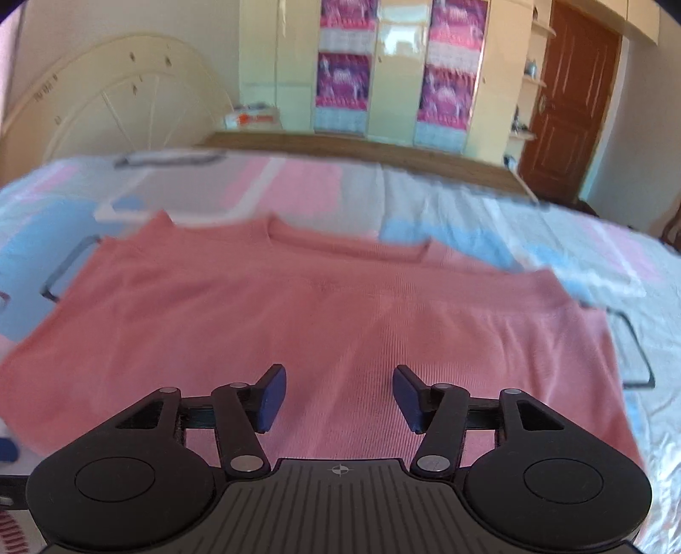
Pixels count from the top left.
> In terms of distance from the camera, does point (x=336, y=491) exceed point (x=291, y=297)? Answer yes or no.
no
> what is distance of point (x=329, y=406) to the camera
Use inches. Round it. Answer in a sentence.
The distance from the camera to point (x=329, y=406) comes out to 7 inches.
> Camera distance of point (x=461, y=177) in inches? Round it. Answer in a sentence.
The estimated depth of point (x=461, y=177) from the camera is 56 inches.
